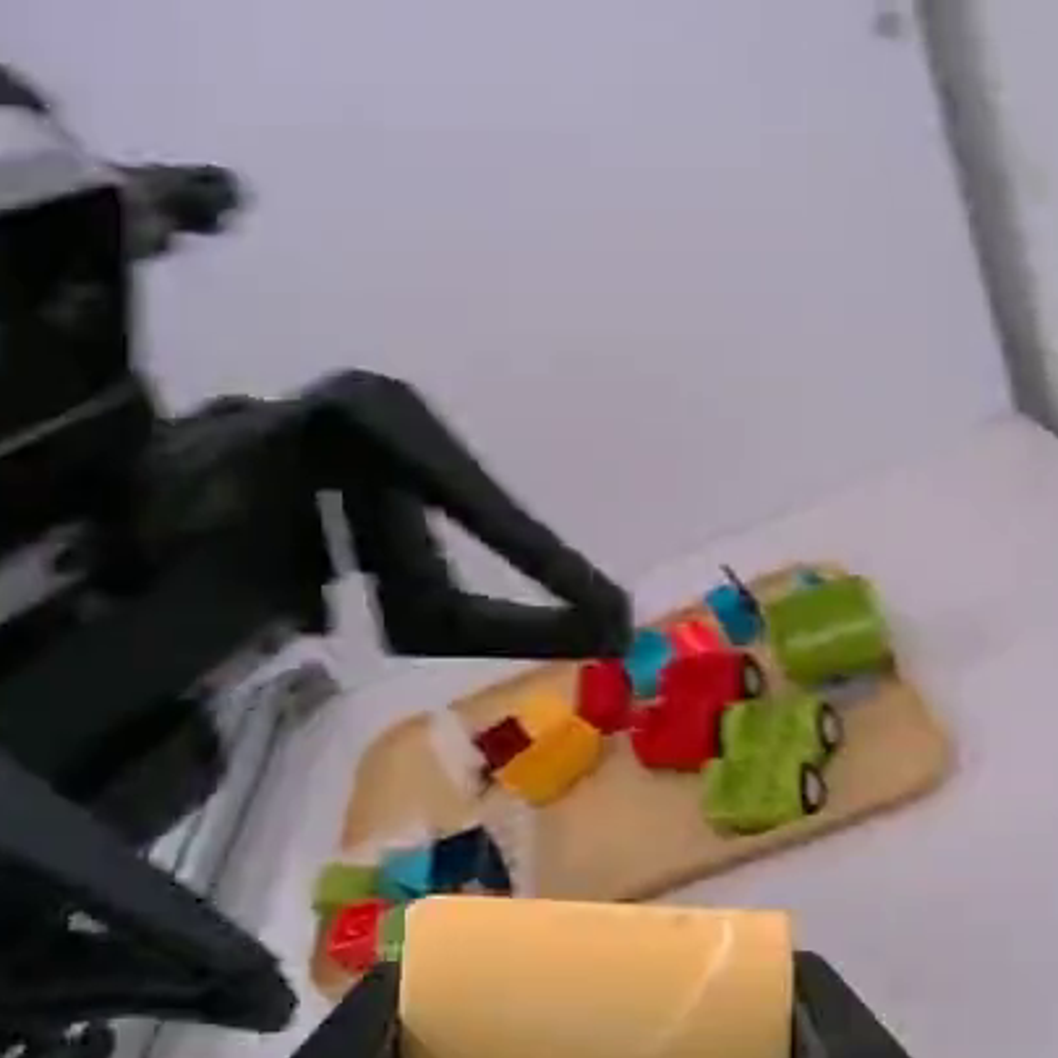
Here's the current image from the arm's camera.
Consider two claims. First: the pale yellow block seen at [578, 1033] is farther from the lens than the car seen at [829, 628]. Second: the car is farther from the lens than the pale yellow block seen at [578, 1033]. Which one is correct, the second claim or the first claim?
The second claim

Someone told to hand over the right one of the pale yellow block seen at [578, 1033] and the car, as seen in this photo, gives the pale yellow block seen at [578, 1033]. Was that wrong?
Yes

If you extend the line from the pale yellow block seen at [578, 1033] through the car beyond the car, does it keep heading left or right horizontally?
Right

